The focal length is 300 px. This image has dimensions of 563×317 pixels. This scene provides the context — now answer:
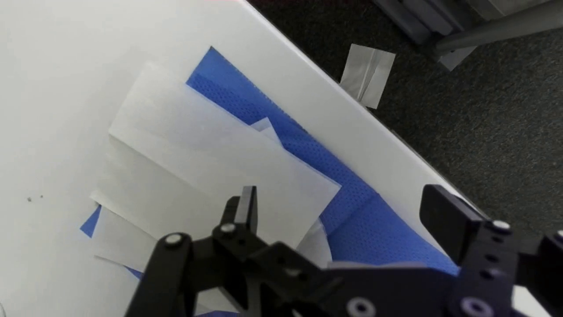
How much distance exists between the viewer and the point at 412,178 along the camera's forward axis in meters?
0.254

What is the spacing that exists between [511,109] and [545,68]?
0.152m

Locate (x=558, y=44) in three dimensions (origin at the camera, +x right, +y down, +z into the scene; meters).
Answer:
(0.886, -0.358, 0.949)

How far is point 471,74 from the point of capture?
1014mm

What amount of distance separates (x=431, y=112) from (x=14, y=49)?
1.117 m

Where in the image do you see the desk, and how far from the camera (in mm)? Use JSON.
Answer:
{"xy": [57, 110], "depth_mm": 302}

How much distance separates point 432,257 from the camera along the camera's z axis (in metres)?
0.262

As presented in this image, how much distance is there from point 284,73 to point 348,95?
0.056 m

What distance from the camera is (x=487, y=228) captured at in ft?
0.353

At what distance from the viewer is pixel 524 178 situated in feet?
3.512

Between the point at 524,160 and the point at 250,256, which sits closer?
the point at 250,256

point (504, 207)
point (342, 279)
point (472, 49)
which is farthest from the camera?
point (504, 207)

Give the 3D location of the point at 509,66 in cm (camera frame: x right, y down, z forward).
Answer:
(76.2, -30.0, 98.9)

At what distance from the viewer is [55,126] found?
30.7cm

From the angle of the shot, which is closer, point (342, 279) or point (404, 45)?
point (342, 279)

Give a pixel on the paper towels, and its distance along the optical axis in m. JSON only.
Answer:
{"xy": [211, 141], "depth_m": 0.266}

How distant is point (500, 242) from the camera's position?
9.9cm

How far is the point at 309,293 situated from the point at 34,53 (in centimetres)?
35.0

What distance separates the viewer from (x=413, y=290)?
0.255 feet
